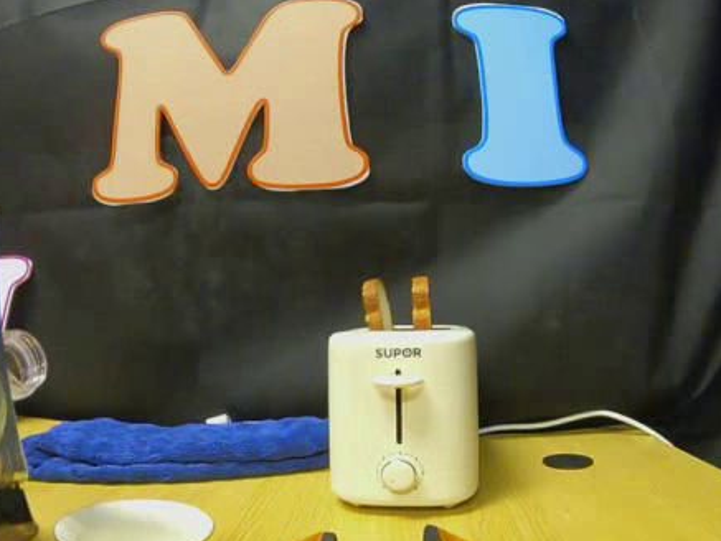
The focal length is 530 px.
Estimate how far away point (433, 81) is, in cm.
67.0
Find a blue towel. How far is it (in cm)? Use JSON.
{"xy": [88, 451], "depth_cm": 47.2}
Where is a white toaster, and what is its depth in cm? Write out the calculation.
Position in the image: (403, 373)
Endpoints: (329, 415), (475, 415)
Size in pixels = 475 - 329 = 146 px
Physical size ≈ 12.5 cm
Distance from the camera = focal length · physical size / size in pixels = 530 · 12.5 / 146 = 45.4 cm
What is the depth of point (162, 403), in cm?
73.5
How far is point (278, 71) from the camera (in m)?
0.666
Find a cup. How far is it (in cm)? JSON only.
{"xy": [131, 538], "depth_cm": 24.6}
